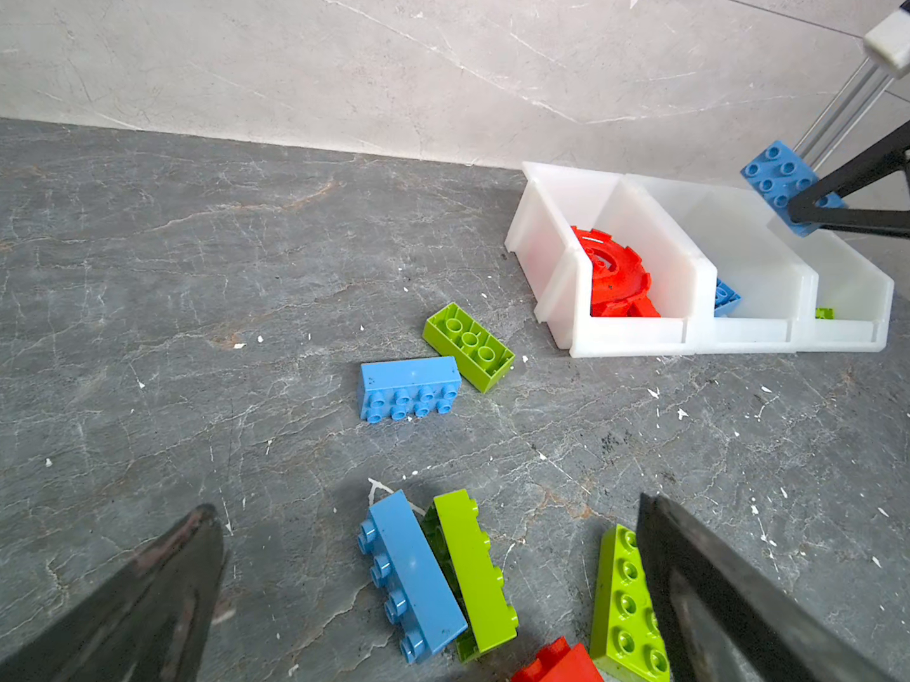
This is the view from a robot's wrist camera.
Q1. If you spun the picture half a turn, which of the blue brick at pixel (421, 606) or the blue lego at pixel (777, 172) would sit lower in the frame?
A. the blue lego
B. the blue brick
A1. A

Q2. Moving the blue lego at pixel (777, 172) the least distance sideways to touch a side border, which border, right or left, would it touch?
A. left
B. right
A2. B

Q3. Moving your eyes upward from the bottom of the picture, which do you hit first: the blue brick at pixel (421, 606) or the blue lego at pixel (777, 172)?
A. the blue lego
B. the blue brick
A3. B

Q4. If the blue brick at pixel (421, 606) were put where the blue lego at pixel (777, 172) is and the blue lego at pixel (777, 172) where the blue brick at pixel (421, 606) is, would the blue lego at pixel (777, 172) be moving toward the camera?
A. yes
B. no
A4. A

